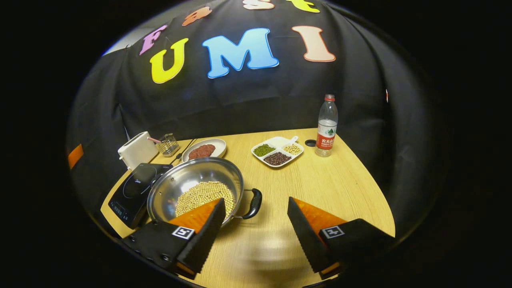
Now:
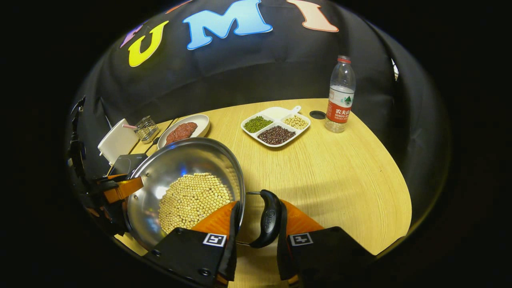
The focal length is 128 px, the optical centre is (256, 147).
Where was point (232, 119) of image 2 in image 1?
[244, 145]
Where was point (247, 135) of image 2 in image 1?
[255, 158]
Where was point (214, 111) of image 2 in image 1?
[229, 137]
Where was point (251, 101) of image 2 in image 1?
[259, 129]
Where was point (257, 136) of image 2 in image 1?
[263, 159]
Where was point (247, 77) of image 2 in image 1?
[257, 109]
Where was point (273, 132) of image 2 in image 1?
[275, 156]
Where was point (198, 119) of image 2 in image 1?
[216, 142]
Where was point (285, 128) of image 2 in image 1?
[284, 154]
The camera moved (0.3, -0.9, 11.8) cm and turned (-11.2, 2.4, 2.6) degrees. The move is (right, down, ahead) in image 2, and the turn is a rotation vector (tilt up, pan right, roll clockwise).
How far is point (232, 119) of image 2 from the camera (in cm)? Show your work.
In image 1: (244, 145)
Lens distortion: small
With the camera's turn undone = (244, 145) rotated by (11.2, -2.4, -2.6) degrees = (238, 120)
Parallax in x = 238 - 232 = 6 px, too small to triangulate
Depth by eye ≈ 43.9 cm
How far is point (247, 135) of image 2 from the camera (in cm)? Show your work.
In image 1: (255, 158)
Lens distortion: small
With the camera's turn undone = (255, 158) rotated by (11.2, -2.4, -2.6) degrees = (250, 133)
Parallax in x = 250 - 247 = 3 px, too small to triangulate
Depth by eye ≈ 35.1 cm
